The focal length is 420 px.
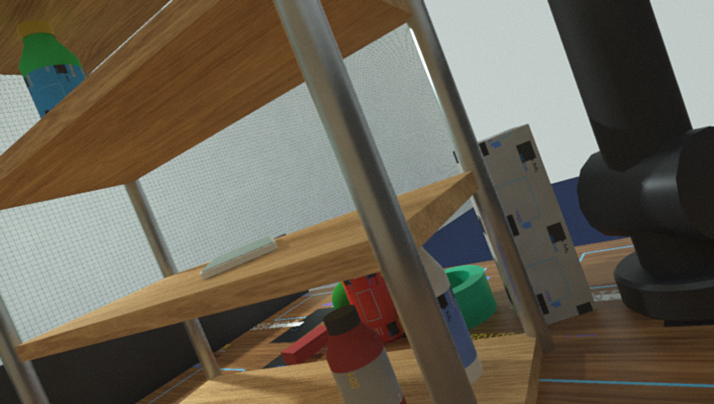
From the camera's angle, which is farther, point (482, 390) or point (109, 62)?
point (482, 390)

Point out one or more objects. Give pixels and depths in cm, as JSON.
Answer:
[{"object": "phone", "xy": [239, 258], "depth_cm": 36.0}, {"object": "block", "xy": [306, 346], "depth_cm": 62.3}, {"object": "box", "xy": [535, 225], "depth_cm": 43.8}, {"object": "bottle", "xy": [359, 360], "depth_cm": 33.8}]

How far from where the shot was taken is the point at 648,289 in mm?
376

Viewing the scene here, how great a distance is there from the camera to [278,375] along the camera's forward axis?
552 millimetres

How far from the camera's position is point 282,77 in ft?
1.350

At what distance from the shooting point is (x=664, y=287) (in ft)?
1.199

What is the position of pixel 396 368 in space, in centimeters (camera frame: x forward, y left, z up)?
(44.6, -4.2, -17.5)

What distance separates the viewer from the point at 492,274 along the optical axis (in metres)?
0.662

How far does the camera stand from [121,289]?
8.075 ft

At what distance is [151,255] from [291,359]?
91.12 inches

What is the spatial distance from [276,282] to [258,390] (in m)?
0.338

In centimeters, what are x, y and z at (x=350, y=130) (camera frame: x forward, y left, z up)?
(20.4, 0.3, 3.5)

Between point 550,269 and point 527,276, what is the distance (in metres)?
0.060

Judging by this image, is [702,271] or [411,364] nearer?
[702,271]

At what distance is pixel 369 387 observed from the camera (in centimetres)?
33.9

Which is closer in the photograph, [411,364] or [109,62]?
[109,62]

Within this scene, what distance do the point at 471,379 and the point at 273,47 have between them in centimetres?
32.0

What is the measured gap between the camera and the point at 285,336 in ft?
2.531
